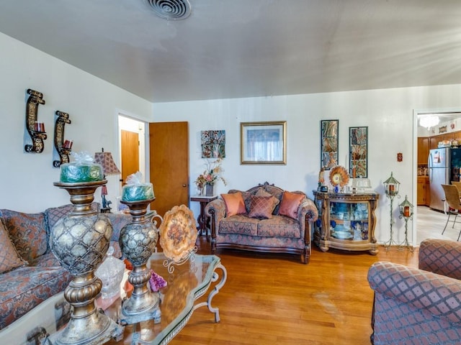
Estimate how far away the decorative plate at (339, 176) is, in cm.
345.9
